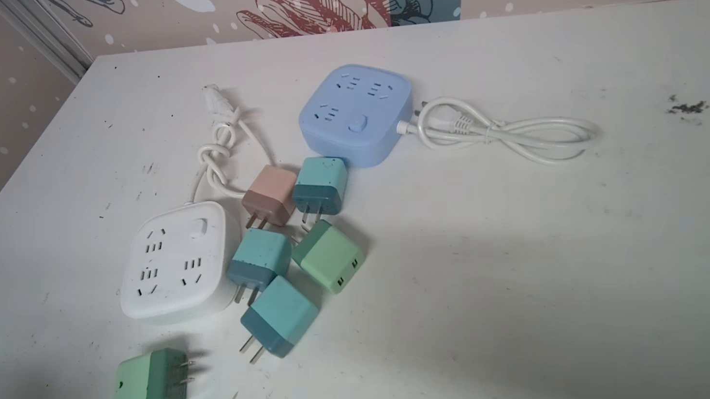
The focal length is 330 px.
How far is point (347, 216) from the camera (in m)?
0.30
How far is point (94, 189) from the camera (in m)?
0.40
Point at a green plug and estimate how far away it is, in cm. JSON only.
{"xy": [152, 379], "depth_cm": 24.4}
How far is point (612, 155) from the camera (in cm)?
27.2
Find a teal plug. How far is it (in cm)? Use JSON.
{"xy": [278, 319], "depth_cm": 24.4}
